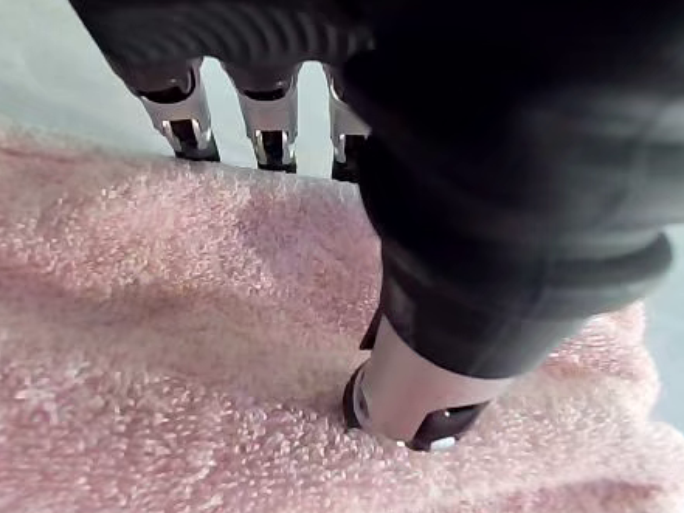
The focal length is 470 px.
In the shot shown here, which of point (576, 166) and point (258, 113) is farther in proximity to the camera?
point (258, 113)

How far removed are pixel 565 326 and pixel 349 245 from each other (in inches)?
2.75

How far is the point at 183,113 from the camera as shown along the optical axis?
0.12 meters

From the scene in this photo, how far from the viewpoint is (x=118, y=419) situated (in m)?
0.09

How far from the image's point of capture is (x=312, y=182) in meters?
0.14

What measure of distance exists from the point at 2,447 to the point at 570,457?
126 mm

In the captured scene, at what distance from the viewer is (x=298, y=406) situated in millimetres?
100

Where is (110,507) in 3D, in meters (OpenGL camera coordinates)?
(-0.046, -0.050, -0.092)

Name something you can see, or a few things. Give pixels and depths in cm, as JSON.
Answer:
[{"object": "towel", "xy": [107, 389], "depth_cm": 9.6}]

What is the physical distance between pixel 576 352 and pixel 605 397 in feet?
0.04

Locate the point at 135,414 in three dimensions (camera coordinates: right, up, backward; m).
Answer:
(-0.042, -0.032, -0.094)

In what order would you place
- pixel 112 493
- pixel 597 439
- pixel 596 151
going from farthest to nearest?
pixel 597 439
pixel 112 493
pixel 596 151

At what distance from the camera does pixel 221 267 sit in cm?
12.4

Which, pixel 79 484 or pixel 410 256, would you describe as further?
pixel 79 484

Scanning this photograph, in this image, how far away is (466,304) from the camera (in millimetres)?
65

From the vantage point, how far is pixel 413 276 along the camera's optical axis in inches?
2.68

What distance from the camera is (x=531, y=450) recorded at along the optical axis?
10.9 centimetres

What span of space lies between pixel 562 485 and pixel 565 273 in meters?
0.07
